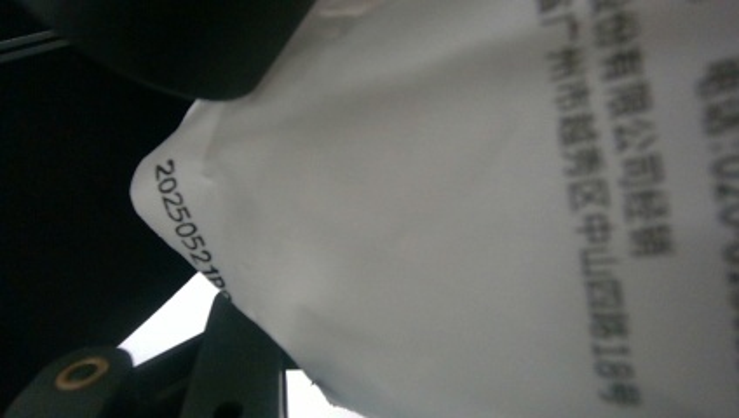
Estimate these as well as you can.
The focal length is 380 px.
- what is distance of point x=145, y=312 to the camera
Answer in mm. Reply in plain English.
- Point x=145, y=312 appears at a camera distance of 371 millimetres.
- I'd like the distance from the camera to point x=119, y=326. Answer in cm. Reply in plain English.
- The camera is separated from point x=119, y=326 by 35.9 centimetres.
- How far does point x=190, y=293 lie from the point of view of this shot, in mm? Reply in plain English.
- Point x=190, y=293 sits 379 millimetres from the camera.
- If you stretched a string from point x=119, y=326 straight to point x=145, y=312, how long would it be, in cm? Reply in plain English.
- The vector from point x=119, y=326 to point x=145, y=312 has a length of 2.4 centimetres.
